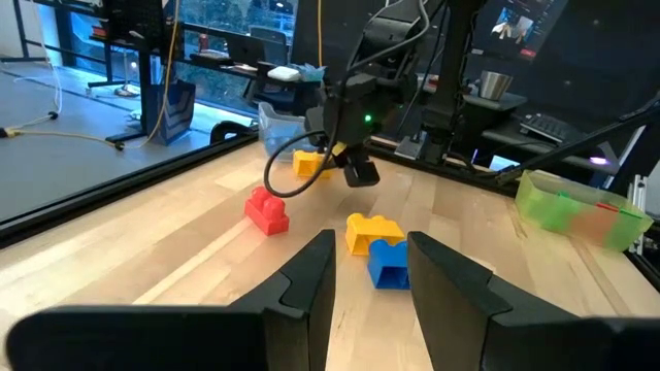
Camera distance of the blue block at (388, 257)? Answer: 367mm.
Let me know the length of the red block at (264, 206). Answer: Estimated 65mm.
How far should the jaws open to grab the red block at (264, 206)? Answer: Looks like 46mm.
